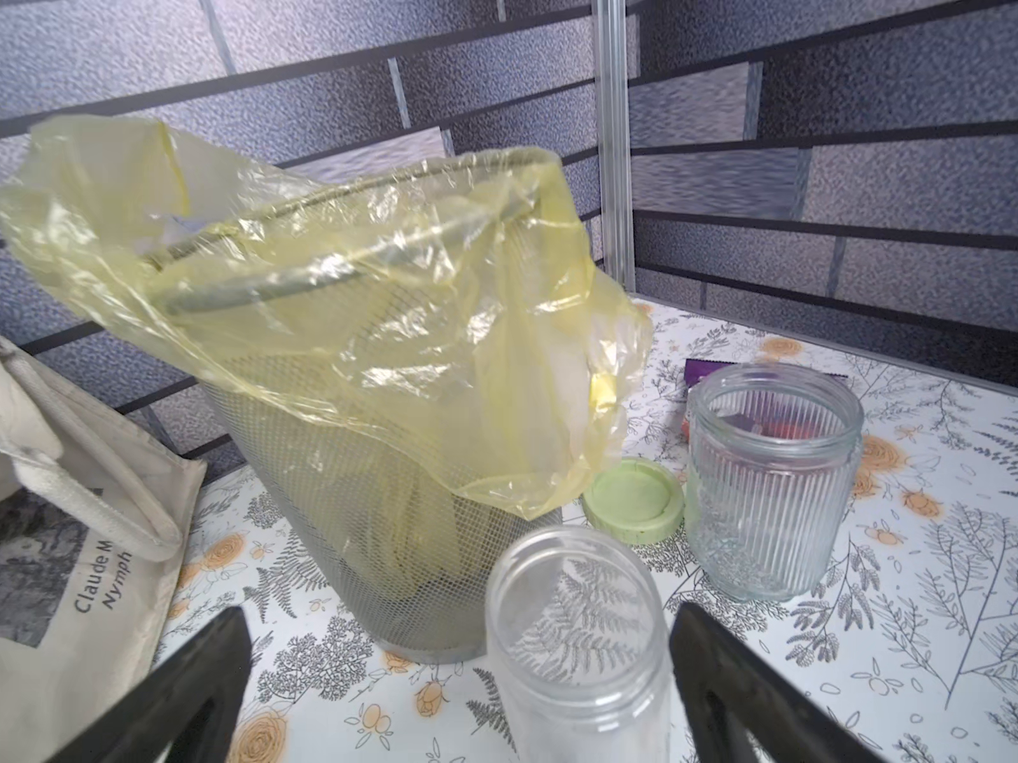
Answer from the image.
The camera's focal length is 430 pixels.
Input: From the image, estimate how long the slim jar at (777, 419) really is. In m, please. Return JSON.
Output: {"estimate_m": 0.135}
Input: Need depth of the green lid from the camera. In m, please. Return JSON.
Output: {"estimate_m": 0.363}
